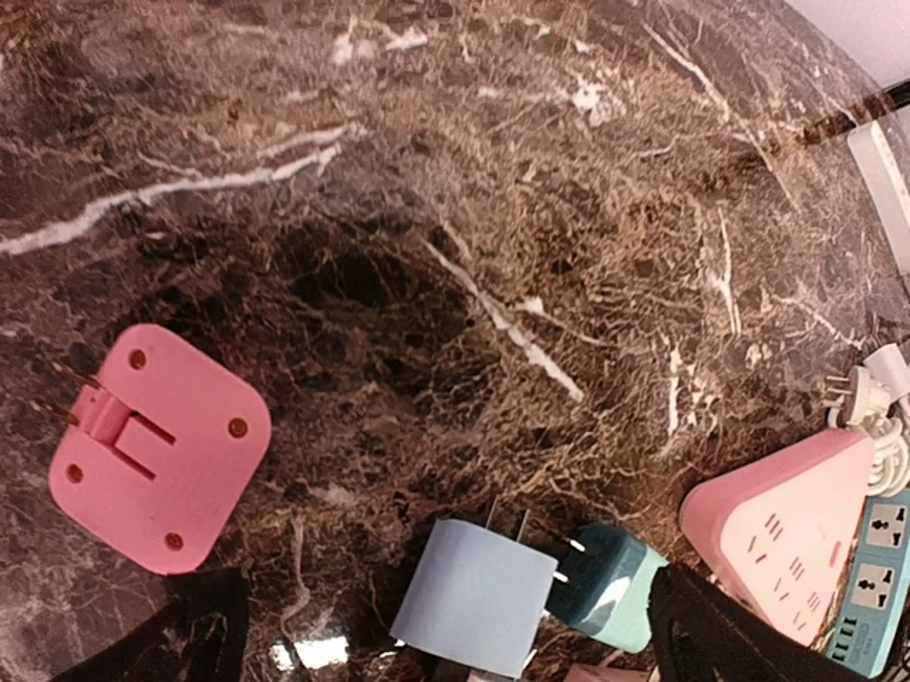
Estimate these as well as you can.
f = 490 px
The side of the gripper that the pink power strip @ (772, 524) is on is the right.
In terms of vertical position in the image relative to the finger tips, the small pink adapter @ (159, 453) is further up.
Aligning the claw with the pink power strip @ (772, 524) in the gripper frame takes 148 mm right and 61 mm down.
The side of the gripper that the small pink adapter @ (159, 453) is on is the left.
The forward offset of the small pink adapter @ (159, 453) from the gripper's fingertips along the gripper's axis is 34 mm.
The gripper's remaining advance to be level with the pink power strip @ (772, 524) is 67 mm.
